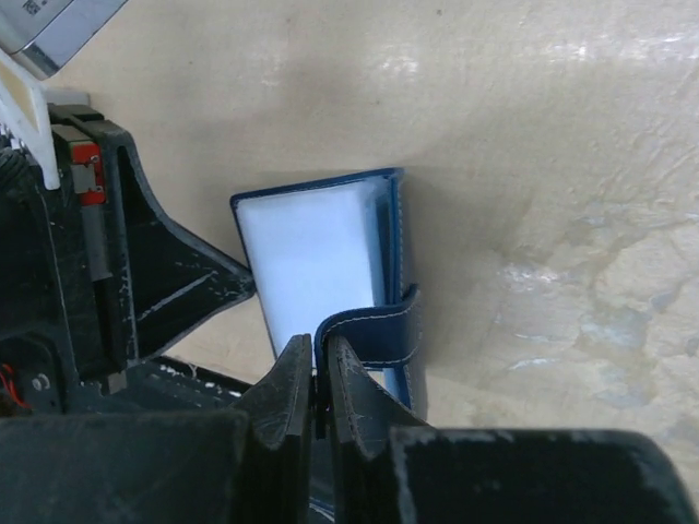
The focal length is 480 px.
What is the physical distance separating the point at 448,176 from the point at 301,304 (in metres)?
0.095

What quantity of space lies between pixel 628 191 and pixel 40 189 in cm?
20.2

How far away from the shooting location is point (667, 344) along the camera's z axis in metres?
0.191

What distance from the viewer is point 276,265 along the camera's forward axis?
23.8 centimetres

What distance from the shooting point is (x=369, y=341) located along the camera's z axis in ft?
0.476

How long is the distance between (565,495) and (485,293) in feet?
0.624

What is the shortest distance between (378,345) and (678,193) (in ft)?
0.408

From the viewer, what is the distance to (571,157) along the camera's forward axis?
185mm

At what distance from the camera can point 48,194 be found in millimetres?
139

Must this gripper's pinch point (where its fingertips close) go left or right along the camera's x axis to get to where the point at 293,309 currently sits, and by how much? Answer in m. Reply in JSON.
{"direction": "left", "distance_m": 0.021}

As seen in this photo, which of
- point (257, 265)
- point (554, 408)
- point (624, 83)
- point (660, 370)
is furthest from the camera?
point (257, 265)

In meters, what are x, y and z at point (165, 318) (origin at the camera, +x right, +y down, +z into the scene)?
(-0.085, 0.026, 0.213)

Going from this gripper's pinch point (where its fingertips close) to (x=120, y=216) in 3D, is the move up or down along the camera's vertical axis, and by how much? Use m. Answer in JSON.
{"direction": "up", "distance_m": 0.044}

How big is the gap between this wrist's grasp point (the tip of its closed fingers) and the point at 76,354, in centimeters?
9.1

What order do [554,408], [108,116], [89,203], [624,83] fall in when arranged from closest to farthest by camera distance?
1. [89,203]
2. [624,83]
3. [554,408]
4. [108,116]

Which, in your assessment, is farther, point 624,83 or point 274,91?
point 274,91

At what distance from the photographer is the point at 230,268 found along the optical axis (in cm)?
23.4

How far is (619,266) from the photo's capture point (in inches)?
7.48

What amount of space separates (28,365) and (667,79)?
45.2 cm

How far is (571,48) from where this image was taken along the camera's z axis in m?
0.174

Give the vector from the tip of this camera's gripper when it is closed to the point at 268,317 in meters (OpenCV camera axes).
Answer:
(-0.035, 0.001, 0.105)

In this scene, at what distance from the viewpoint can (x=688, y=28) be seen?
0.526 feet

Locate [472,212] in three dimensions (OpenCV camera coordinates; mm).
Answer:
(52, -21, 206)

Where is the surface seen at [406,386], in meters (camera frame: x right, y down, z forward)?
(0.024, 0.052, 0.198)

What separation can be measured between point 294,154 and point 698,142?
0.161 m

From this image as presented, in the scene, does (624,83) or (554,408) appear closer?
(624,83)

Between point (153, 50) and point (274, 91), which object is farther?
point (153, 50)
